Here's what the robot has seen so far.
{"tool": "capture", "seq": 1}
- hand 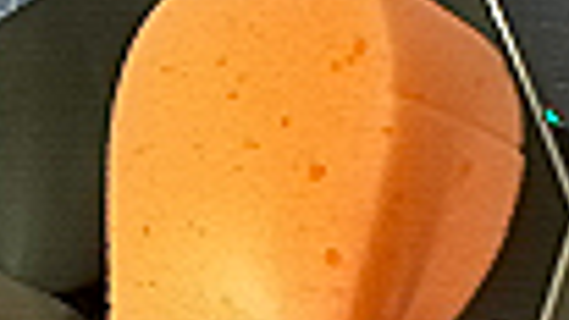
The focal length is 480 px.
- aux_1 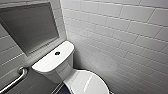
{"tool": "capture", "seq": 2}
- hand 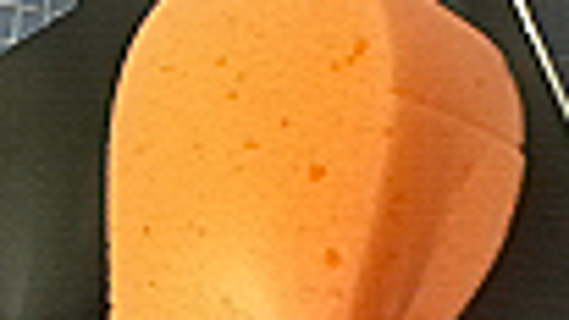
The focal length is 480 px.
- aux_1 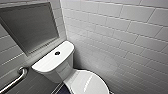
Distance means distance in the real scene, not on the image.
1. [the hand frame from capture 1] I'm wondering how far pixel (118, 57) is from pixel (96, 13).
Somewhere around 0.036 m.
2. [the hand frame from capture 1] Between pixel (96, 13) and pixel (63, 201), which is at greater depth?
I think pixel (63, 201).
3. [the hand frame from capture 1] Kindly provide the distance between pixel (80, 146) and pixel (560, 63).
roughly 0.437 m
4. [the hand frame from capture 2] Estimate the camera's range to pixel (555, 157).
0.218 m.
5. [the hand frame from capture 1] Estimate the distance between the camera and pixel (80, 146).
I'd say 0.357 m.
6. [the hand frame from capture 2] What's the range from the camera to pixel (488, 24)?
Estimated at 0.218 m.
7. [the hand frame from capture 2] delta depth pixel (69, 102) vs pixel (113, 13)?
Pixel (69, 102) is farther by 0.057 m.
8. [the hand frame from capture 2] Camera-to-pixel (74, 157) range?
Somewhere near 0.346 m.
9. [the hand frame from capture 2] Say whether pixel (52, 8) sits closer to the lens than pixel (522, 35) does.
No
